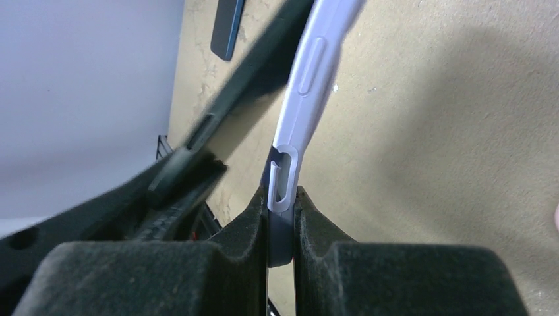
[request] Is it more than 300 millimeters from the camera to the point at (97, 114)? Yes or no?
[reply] yes
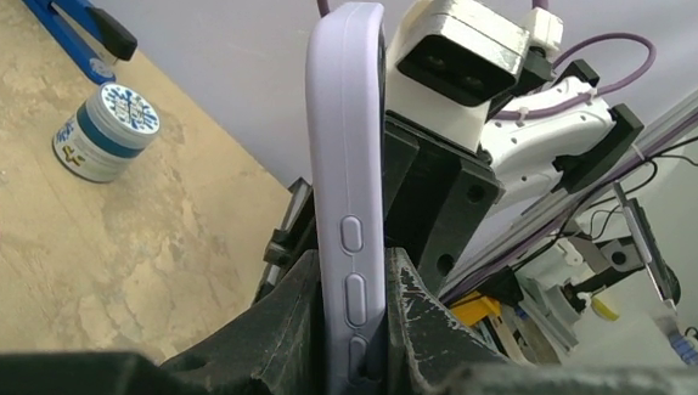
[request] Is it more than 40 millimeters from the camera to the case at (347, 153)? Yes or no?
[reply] yes
